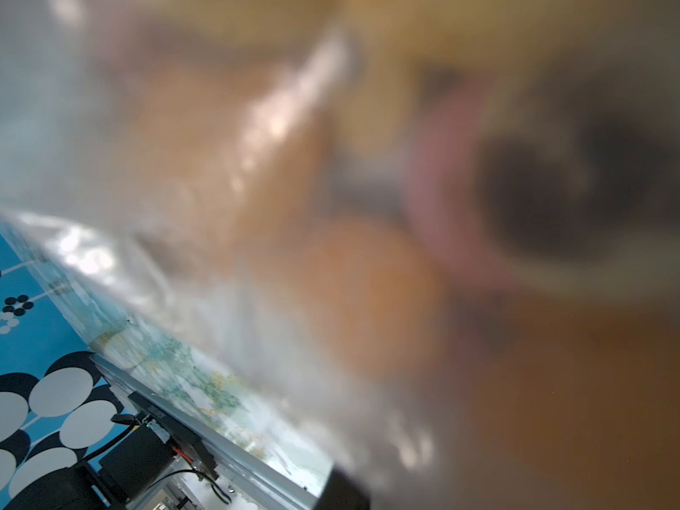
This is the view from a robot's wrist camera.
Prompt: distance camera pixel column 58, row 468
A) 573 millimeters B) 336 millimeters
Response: A)

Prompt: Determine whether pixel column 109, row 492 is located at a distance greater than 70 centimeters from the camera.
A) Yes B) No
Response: B)

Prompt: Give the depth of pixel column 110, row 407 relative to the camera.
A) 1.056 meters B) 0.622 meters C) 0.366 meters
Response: B)

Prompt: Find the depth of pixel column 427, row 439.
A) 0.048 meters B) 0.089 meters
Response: B)

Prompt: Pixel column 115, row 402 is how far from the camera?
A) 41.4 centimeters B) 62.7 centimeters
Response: B)

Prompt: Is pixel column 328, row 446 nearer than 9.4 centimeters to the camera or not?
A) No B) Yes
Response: A)

